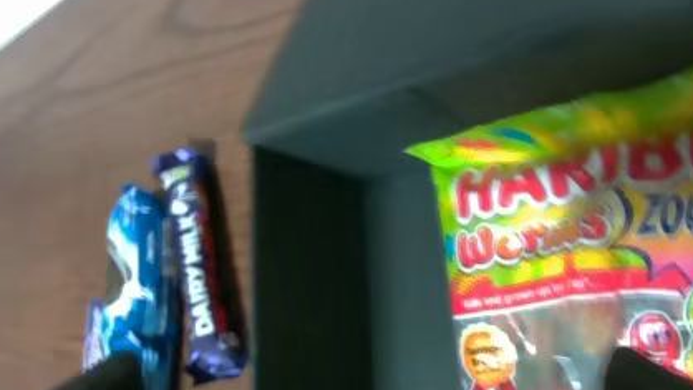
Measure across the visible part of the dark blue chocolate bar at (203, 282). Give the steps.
Actual size ≈ 14.5 cm
Endpoints: (182, 148), (219, 377)
Size in pixels = √((219 − 182)² + (377 − 148)²) = 232 px
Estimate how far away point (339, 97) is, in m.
0.193
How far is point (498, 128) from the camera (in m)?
0.206
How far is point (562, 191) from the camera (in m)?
0.196
